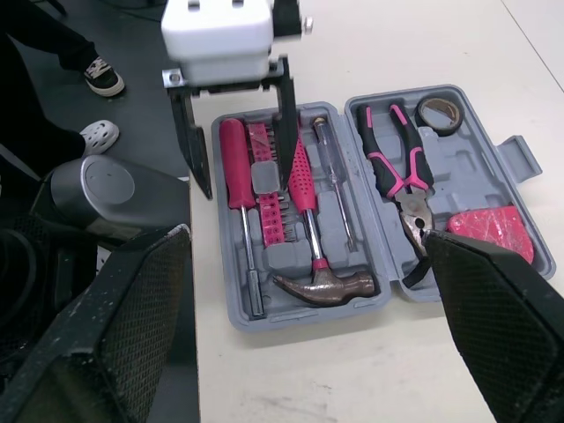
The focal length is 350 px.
> what depth is the tape roll located at (438,113) at
I need it in cm. Just the number.
33.7
> I want to know how far the tool case located at (468,164) is from the camera. I need it in cm. Just the number.
31.1
> I'd like the distance from the camera to point (212,305). I need it in cm. Just the number.
27.6
> So how much further back is point (169,211) than point (351,274), then? I need it in cm. Just the number.
18.1
> how far away is point (351,274) from the tape roll located at (438,113)
I need it in cm. Just the number.
18.8
